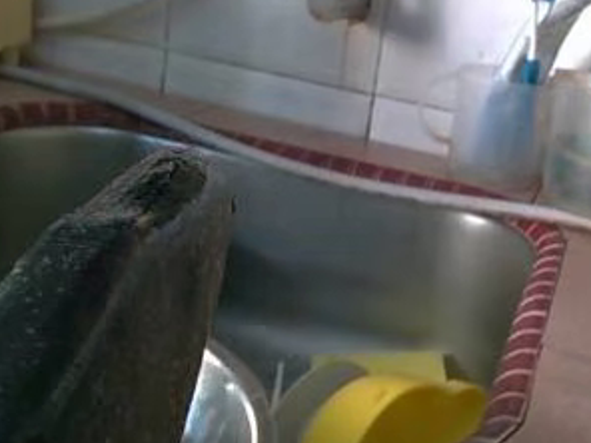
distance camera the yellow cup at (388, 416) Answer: Around 40.7 cm
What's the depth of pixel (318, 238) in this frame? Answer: Around 60.5 cm
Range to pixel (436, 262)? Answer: Around 56.9 cm
